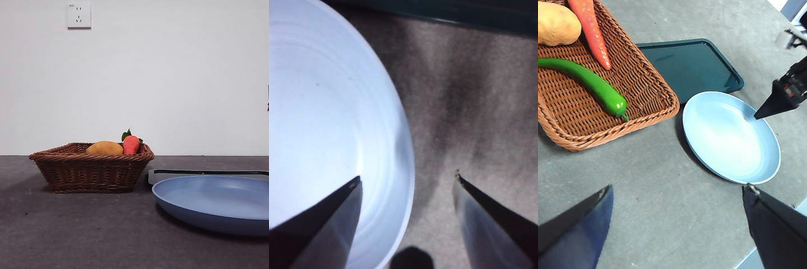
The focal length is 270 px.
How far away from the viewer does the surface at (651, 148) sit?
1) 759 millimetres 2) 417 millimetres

2

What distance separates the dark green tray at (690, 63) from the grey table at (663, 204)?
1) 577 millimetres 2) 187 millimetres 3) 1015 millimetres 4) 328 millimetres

4

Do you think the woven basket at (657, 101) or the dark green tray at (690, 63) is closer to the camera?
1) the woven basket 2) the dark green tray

1

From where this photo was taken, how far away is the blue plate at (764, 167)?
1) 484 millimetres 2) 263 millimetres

1

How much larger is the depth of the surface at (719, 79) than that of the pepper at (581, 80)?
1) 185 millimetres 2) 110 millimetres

1

